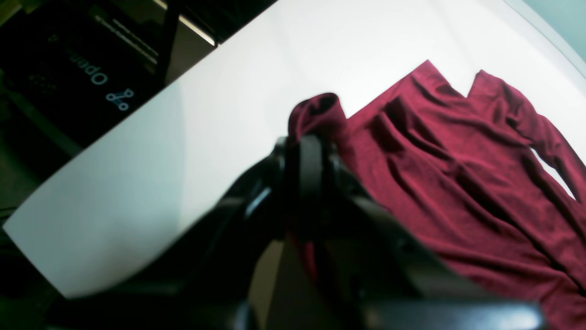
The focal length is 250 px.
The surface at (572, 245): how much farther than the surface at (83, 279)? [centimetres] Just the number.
9.7

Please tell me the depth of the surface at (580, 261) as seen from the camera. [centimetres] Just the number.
27.6

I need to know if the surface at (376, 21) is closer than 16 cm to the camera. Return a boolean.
false

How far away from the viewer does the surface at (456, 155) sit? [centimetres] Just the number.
29.9

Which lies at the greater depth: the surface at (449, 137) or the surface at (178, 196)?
surface at (449, 137)

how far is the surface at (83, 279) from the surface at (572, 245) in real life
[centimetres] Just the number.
49.7

